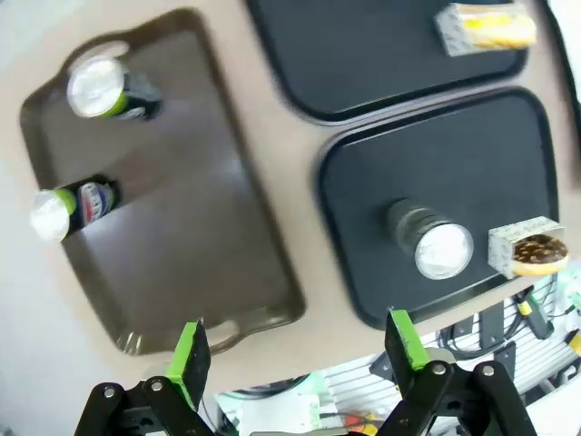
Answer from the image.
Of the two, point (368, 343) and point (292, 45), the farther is point (368, 343).
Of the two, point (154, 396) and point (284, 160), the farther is point (284, 160).
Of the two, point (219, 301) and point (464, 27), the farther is point (219, 301).
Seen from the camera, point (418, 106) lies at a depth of 341 mm.
